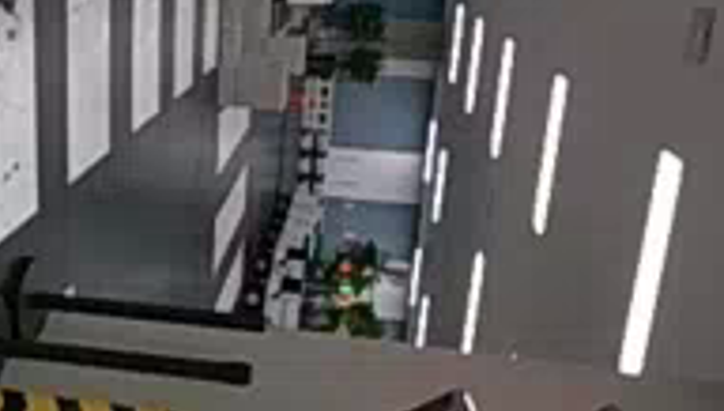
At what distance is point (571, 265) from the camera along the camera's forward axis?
5.873 metres

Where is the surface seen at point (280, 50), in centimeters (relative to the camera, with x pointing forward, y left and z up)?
(809.6, 82.3, 154.4)

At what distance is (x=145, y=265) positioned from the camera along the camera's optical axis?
185.43 inches

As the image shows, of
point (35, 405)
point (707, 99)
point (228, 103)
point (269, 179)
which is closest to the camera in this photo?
point (35, 405)

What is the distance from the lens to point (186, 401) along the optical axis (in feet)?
8.914

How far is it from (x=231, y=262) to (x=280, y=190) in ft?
17.765

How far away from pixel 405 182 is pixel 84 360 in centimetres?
1312.6

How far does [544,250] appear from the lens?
6.663 meters

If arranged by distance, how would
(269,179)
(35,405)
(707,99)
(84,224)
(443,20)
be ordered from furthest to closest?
(443,20) > (269,179) > (707,99) > (84,224) > (35,405)

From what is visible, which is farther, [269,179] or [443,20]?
[443,20]

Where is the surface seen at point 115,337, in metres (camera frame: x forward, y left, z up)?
(3.210, 0.997, -0.536)

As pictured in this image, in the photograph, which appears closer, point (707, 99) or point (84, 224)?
point (84, 224)

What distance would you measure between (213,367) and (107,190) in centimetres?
160.7

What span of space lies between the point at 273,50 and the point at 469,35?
177.04 inches

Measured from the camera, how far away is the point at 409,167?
50.604ft

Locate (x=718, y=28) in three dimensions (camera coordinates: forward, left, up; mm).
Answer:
(3926, -1553, 796)

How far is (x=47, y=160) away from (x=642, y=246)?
3114 mm

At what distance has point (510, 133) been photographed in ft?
27.204

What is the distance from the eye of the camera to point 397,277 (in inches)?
593.03

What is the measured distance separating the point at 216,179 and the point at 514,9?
12.162 ft

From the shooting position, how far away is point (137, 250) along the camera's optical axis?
14.876 feet

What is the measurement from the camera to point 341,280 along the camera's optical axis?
37.685 feet

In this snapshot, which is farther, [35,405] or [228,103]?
[228,103]
